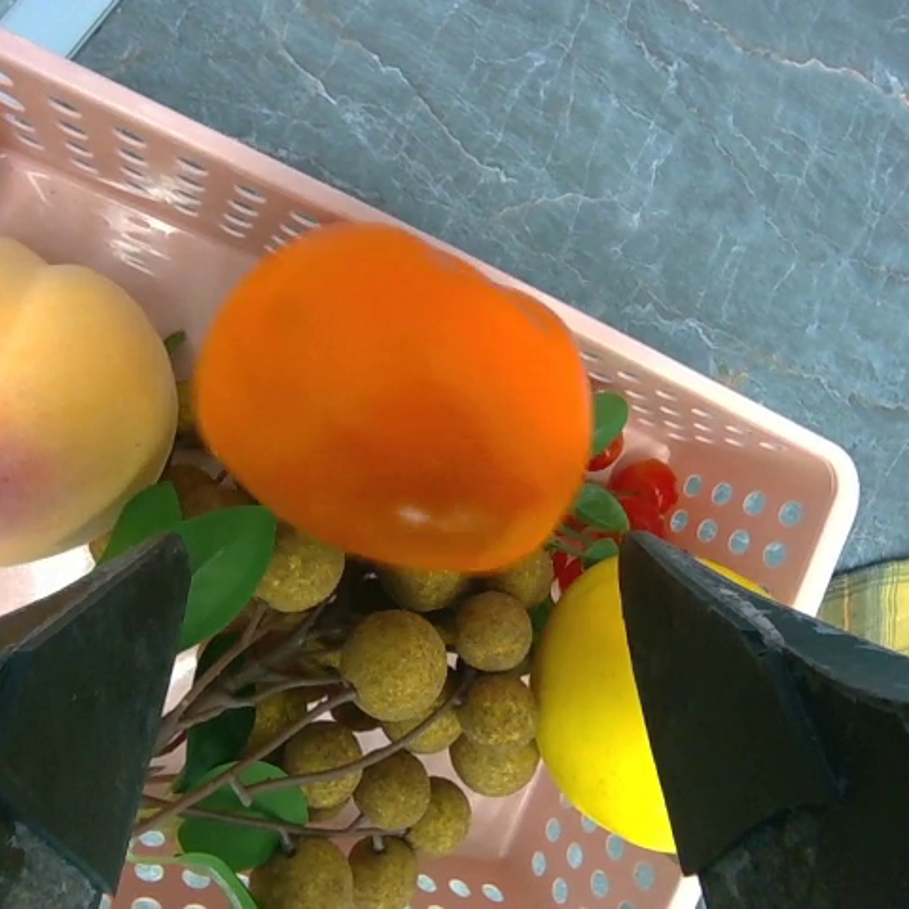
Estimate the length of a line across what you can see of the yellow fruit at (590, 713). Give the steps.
Actual size ≈ 6.4 cm
Opposite edges: (566, 594), (614, 832)
Size in the image = √((614 − 566)² + (832 − 594)²) = 243 px
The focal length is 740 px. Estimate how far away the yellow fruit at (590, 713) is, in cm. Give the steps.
Distance = focal length × actual size / size in the image = 740 × 6.4 / 243 = 19.5 cm
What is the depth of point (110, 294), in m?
0.17
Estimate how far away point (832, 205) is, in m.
0.32
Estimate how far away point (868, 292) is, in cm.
32.9
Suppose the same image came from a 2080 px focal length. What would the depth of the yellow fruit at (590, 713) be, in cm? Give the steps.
Distance = focal length × actual size / size in the image = 2080 × 6.4 / 243 = 54.8 cm
